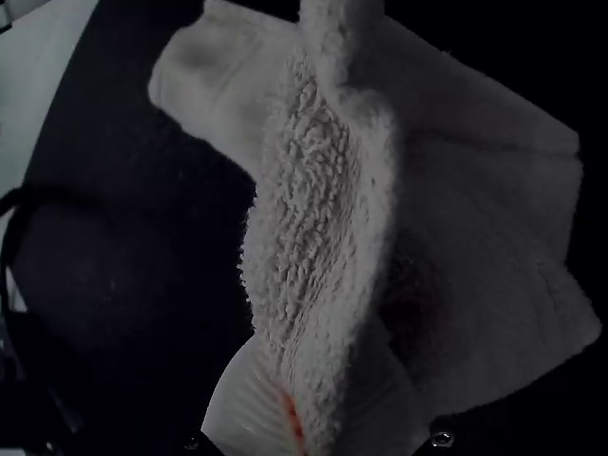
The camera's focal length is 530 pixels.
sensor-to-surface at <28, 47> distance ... 67.7 centimetres
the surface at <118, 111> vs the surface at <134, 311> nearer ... The surface at <134, 311>
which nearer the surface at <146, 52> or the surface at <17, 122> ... The surface at <146, 52>
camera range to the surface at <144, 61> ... 40.0 centimetres
